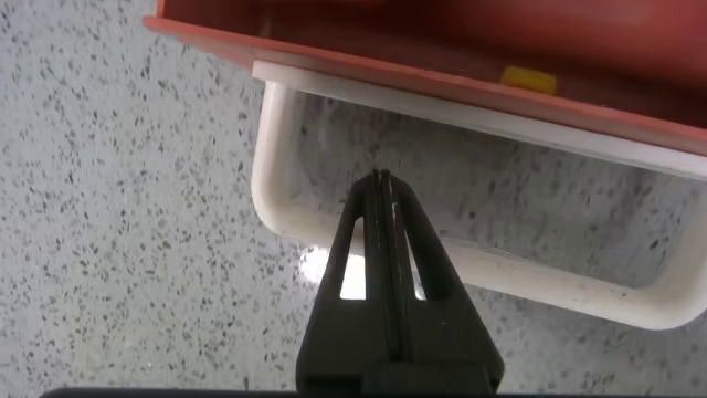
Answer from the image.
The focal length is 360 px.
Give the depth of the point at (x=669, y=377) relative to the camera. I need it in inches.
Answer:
6.2
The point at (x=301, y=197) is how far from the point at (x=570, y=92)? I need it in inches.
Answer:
4.5
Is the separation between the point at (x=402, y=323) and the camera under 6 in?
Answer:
Yes.
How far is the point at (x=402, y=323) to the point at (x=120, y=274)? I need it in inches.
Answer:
6.5
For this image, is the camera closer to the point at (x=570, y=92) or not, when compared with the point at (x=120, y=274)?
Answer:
Yes.
